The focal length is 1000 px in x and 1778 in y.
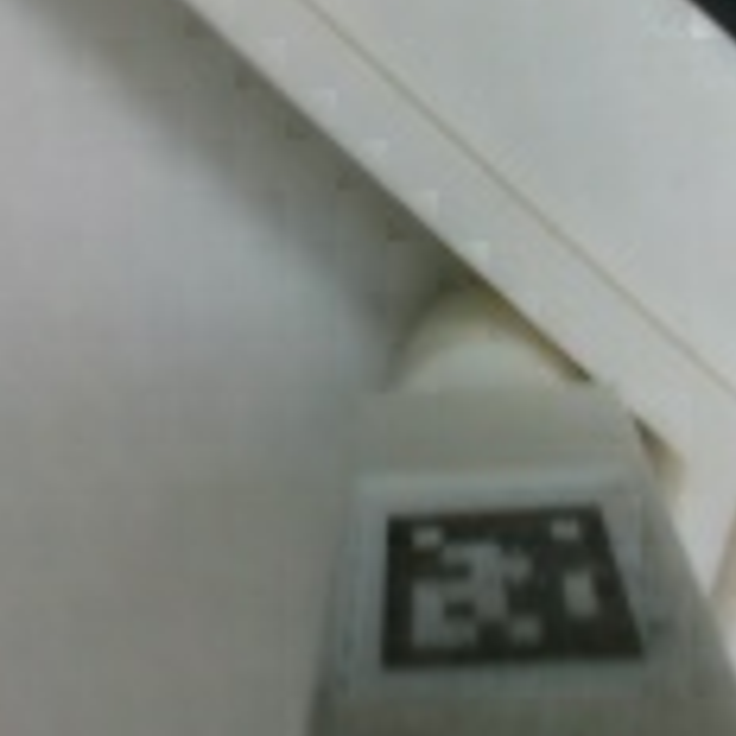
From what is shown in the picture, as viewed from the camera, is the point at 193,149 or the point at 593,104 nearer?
the point at 593,104

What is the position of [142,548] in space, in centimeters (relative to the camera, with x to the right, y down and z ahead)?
(-3.3, 1.5, 15.3)

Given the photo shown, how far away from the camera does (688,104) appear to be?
0.112 m

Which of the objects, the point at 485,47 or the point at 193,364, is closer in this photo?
the point at 485,47

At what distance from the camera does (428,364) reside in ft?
0.402

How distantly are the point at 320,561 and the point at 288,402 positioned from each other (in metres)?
0.014

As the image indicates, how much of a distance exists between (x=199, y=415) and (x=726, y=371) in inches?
2.96

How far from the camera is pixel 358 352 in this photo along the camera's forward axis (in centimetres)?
14.5

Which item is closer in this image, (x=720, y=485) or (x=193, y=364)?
(x=720, y=485)

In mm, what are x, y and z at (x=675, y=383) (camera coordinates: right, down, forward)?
(36, 1, 116)

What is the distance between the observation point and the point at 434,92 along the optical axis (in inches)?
4.56

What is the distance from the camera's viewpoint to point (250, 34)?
0.118 metres

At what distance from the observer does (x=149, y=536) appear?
0.153m

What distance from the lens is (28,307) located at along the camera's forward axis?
15.1 centimetres

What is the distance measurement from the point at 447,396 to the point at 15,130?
73 millimetres

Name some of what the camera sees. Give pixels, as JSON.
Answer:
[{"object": "held leg", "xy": [504, 586]}]

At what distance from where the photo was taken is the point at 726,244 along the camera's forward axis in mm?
113
